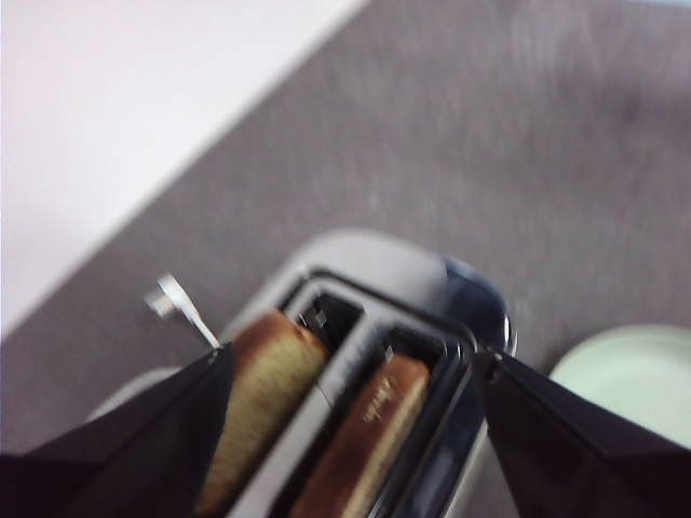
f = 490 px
Give the fingertip-relative position of the bread at pixel [347, 479], gripper frame. Answer: 3 millimeters to the left; 103 millimeters down; 62 millimeters forward
